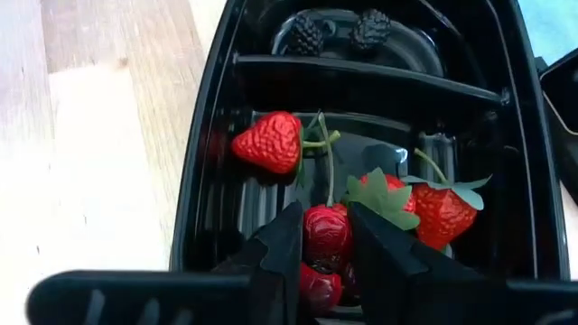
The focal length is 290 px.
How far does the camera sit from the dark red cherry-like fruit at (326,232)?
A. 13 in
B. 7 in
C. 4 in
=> C
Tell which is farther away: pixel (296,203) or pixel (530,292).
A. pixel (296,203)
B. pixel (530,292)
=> A
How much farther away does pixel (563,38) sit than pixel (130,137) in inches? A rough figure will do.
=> 2 in
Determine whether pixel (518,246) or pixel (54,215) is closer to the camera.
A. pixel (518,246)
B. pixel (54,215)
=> A
